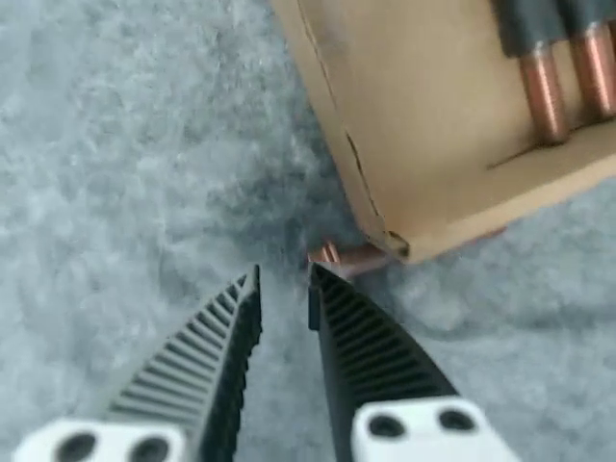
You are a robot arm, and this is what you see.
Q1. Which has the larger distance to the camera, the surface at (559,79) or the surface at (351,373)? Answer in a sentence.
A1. The surface at (559,79) is the farther one.

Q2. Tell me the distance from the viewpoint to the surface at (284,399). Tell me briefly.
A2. Roughly 6.1 inches.

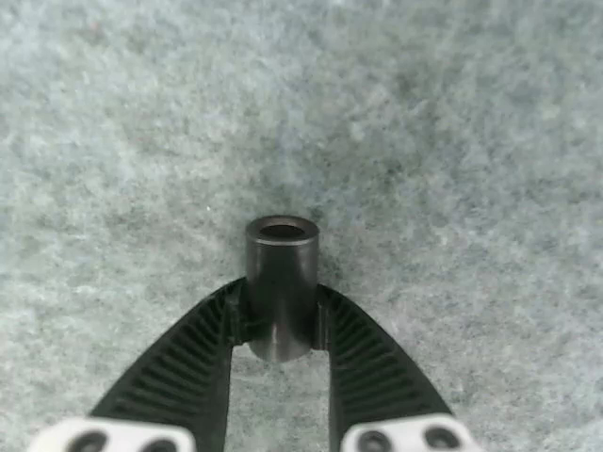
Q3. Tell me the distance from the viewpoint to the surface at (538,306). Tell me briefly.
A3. Roughly 4.9 inches.

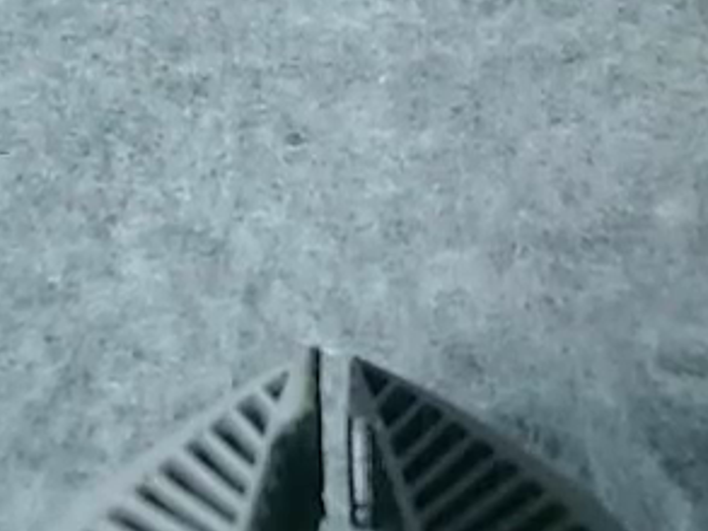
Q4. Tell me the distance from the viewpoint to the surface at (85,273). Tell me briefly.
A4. Roughly 7.5 inches.

